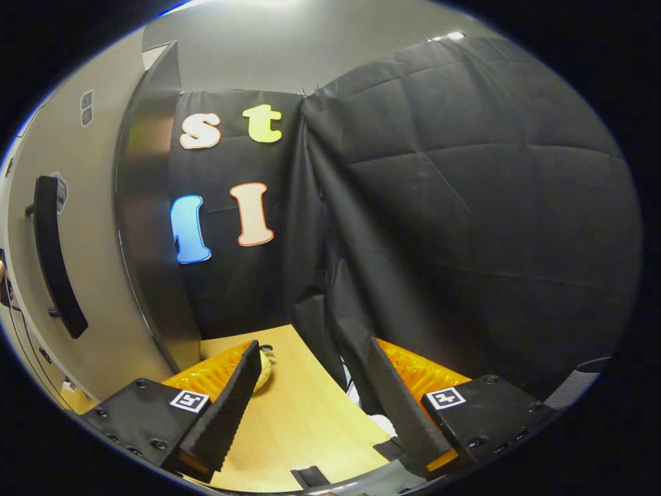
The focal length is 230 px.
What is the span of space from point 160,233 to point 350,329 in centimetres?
79.8

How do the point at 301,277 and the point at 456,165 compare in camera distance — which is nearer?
the point at 456,165

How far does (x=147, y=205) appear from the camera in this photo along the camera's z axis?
11.97 inches

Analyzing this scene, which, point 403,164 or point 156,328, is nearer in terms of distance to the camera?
point 156,328

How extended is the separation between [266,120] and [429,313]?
1.122 metres

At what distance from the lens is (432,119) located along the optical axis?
1.473 feet

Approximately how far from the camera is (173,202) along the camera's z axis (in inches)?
26.64

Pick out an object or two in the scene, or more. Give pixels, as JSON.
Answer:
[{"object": "long dark handle", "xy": [53, 255]}]

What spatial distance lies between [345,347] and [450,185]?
81.8cm

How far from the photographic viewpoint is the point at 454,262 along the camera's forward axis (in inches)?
19.83

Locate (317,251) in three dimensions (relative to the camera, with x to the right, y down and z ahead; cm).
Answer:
(-5.9, 1.9, 97.1)

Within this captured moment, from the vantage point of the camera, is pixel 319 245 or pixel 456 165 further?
pixel 319 245

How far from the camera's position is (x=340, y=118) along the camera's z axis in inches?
28.82

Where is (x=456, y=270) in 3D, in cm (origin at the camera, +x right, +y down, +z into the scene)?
(32.9, 6.3, 49.9)

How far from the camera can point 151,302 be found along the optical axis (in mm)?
273

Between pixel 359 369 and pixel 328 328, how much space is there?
0.269 m

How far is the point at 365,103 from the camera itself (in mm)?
618

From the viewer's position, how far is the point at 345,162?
29.25 inches
